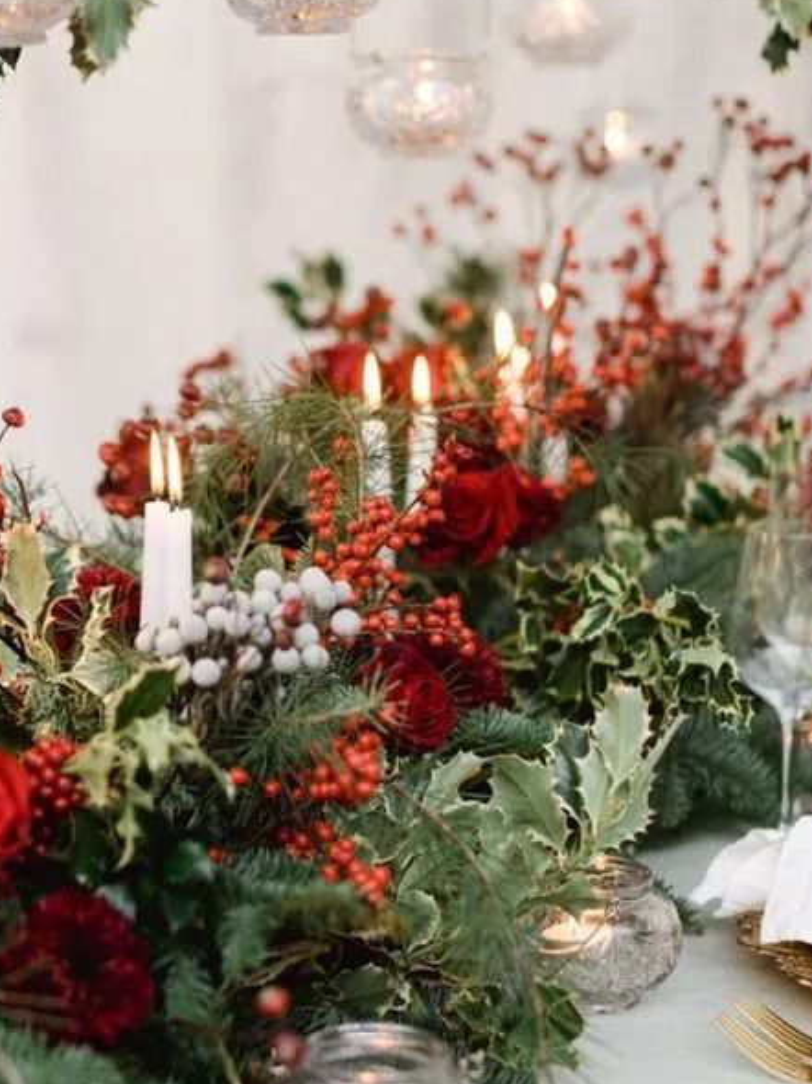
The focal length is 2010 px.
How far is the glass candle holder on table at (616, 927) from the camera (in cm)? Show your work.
Opposite edges: (569, 991), (669, 892)
Real size ≈ 8.4 cm
Size in pixels = √((669 - 569)² + (991 - 892)²) = 141 px
Distance = focal length · real size / size in pixels = 2010 · 8.4 / 141 = 119.7 cm
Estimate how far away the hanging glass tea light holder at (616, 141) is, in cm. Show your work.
Opposite edges: (620, 104), (620, 190)
Real size ≈ 12.1 cm
Size in pixels = 190 - 104 = 86 px
Distance = focal length · real size / size in pixels = 2010 · 12.1 / 86 = 282.8 cm
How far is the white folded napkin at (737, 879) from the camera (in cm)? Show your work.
Opposite edges: (693, 907), (785, 831)
Real size ≈ 7.8 cm
Size in pixels = √((785 - 693)² + (907 - 831)²) = 119 px
Distance = focal length · real size / size in pixels = 2010 · 7.8 / 119 = 131.7 cm
